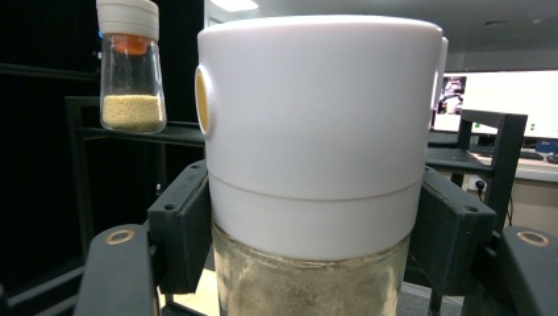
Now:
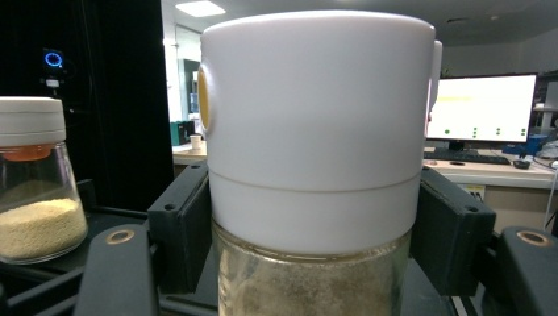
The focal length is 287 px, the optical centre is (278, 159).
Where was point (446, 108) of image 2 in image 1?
[479, 100]
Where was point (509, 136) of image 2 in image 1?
[544, 132]
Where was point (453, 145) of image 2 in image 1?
[482, 140]
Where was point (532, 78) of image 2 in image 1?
out of view
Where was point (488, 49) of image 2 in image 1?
[529, 54]
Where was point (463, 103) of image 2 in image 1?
[496, 96]
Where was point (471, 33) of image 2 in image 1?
[510, 37]
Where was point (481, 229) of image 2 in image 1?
on the gripper
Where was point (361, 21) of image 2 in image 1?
moved
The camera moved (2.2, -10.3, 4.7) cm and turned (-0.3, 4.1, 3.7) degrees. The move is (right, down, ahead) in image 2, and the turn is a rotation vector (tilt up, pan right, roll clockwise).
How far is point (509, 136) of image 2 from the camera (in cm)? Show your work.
Match in image 1: (544, 132)
Lens distortion: small
Corrected for the turn = (544, 132) rotated by (0.3, -4.1, -3.7) degrees = (506, 117)
Parallax in y = 117 - 136 = -19 px
Pixels from centre = 117 - 159 = -42 px
Depth = (focal length * move down - pixels from centre * move ahead) / parallax = (287 * (-10.3) - (-42) * 4.7) / (-19) = (-2956.1 - (-197.4)) / (-19) = -2758.7 / (-19) = 145.2 cm
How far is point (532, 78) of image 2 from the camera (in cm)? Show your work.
Match in image 1: out of view, so can't triangulate
Depth by eye ~ 142.2 cm
